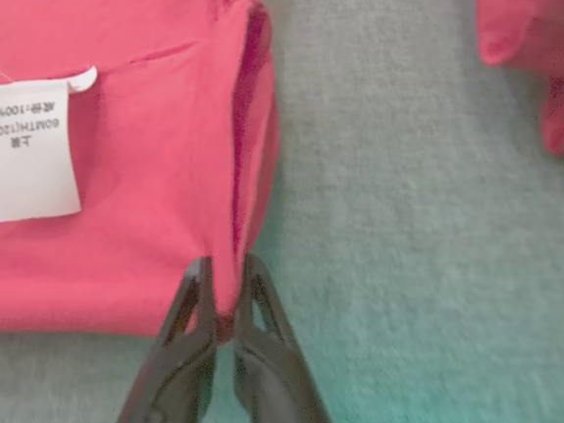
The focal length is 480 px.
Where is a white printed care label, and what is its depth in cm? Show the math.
Pixel: (25, 176)
Opposite edges: (32, 81), (41, 217)
Apparent span = √((41 - 32)² + (217 - 81)²) = 136 px
Physical span ≈ 3.6 cm
Distance from the camera = focal length × physical span / apparent span = 480 × 3.6 / 136 = 12.7 cm
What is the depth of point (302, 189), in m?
0.132
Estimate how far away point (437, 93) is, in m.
0.144
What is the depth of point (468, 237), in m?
0.119
